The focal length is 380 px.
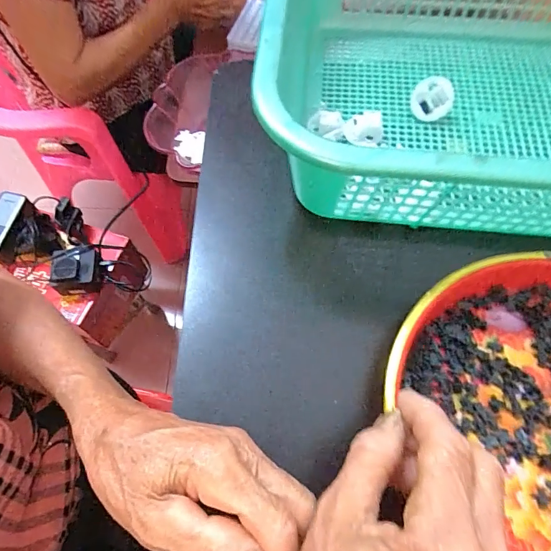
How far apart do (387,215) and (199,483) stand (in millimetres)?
217

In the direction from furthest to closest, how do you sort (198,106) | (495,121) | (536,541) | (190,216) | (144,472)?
(190,216)
(198,106)
(495,121)
(536,541)
(144,472)

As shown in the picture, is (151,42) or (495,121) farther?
(151,42)

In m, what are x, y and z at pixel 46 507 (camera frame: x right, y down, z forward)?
(-0.194, 0.196, 0.298)

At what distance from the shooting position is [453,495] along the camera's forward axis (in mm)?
144

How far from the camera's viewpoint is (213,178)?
74.2 cm

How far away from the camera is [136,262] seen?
2.367ft

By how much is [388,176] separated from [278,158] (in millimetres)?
392

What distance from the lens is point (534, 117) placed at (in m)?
0.360

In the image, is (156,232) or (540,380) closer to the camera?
(540,380)

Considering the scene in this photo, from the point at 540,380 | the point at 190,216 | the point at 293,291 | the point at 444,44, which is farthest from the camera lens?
the point at 190,216

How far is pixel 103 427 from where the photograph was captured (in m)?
0.196

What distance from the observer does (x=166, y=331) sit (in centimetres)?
107.7

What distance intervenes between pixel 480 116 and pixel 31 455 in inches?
18.28

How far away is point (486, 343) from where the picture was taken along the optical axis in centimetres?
26.5

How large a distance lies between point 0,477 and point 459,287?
12.97 inches

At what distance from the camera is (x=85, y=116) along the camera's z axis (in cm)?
74.7

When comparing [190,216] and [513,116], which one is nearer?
[513,116]

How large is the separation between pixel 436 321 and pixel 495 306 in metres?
0.045

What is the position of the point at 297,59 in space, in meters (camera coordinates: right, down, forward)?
(0.026, -0.286, 0.536)

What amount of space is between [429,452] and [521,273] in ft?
0.558

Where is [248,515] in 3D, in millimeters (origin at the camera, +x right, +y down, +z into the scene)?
(-12, 105, 160)

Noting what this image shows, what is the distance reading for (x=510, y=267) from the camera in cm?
27.0
